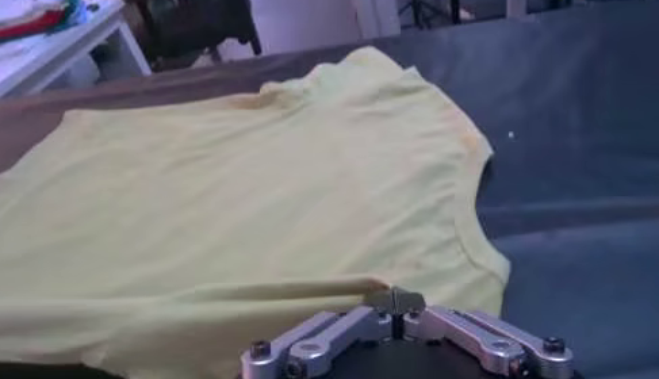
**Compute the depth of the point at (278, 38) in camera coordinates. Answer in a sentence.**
The point at (278, 38) lies at roughly 3.038 metres from the camera.

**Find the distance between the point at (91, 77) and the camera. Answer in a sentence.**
Relative to the camera, the point at (91, 77) sits at a depth of 2.856 metres.

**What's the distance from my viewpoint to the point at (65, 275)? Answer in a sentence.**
Measured from the camera, the point at (65, 275) is 0.424 metres away.

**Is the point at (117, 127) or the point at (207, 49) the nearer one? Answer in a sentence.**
For the point at (117, 127) versus the point at (207, 49), closer to the camera is the point at (117, 127).

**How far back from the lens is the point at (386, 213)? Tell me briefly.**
The point at (386, 213) is at a depth of 0.379 metres.

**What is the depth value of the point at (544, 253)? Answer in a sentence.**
From where the picture was taken, the point at (544, 253) is about 0.310 metres away.

